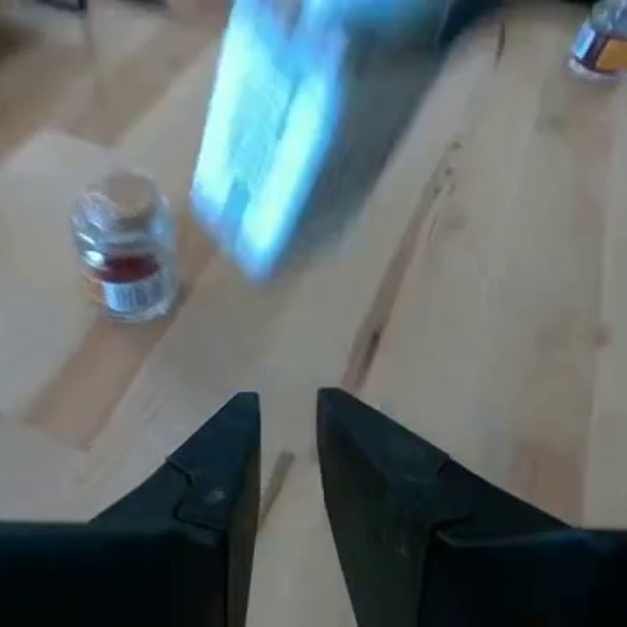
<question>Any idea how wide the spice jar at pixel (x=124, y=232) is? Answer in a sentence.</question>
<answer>The spice jar at pixel (x=124, y=232) measures 38mm across.</answer>
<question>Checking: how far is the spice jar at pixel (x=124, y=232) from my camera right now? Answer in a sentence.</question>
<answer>The depth of the spice jar at pixel (x=124, y=232) is 211mm.</answer>
